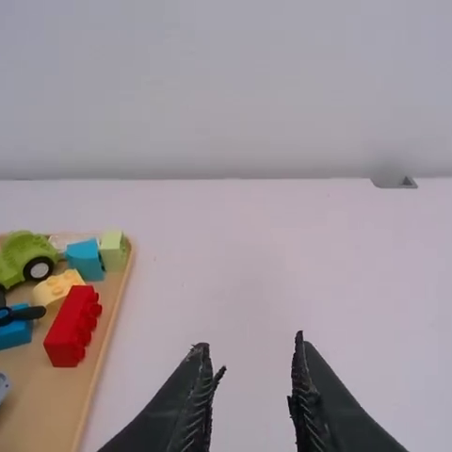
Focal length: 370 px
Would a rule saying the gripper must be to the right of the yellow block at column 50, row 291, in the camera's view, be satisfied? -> Yes.
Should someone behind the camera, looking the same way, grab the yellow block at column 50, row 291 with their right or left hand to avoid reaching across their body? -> Left.
